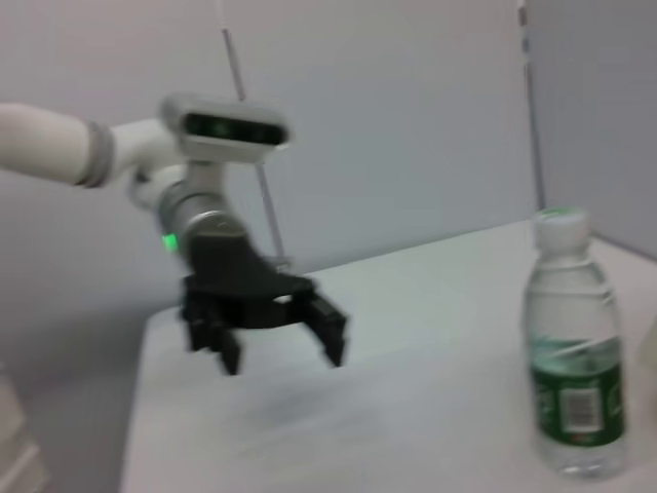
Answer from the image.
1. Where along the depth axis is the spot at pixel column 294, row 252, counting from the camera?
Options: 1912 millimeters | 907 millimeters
907 millimeters
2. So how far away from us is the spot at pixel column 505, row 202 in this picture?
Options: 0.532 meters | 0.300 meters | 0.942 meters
0.942 meters
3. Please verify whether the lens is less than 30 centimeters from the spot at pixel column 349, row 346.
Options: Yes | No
No
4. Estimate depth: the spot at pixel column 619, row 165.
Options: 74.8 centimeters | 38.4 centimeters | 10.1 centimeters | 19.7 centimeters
74.8 centimeters
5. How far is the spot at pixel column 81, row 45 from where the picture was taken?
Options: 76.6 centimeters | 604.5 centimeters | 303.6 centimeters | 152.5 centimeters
76.6 centimeters
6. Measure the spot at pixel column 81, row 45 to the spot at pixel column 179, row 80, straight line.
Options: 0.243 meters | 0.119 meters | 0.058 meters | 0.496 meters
0.119 meters
